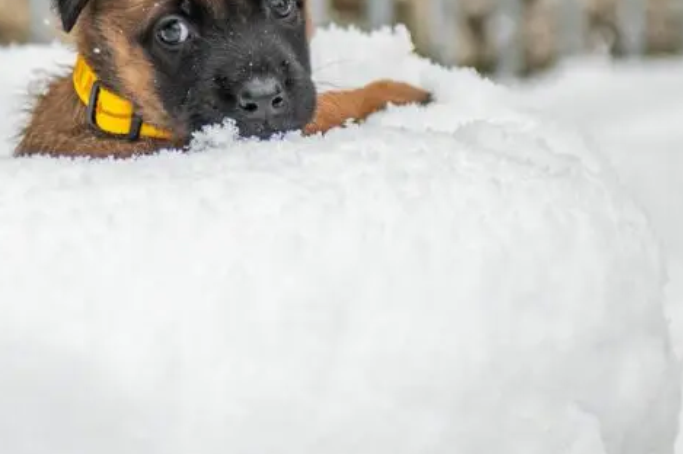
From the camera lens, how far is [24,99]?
3.41 m

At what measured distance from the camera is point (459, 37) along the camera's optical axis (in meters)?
7.89

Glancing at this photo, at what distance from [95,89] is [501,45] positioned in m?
5.04

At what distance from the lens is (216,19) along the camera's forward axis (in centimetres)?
308

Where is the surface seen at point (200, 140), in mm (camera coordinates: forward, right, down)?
(2927, -261, -160)

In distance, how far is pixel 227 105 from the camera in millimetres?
2917

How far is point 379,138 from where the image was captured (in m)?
2.40

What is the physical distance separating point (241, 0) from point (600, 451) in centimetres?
123

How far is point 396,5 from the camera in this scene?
7817 mm

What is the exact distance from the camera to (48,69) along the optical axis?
3.57 m

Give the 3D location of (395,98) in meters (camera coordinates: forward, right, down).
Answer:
(3.17, 0.11, -0.26)

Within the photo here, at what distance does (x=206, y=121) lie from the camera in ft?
9.75

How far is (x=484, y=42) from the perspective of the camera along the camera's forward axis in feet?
26.3

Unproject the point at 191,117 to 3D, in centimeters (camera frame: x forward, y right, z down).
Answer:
(299, -28, -21)

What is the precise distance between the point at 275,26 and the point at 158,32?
23 cm
